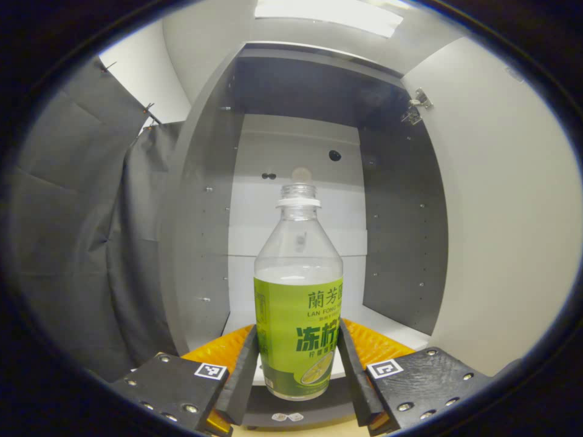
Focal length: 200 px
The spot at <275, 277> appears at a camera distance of 0.101 metres.
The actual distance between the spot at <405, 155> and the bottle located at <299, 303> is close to 0.402 metres.
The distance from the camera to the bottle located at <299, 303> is 0.095 metres.
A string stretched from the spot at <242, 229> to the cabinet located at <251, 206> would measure 0.065 metres.
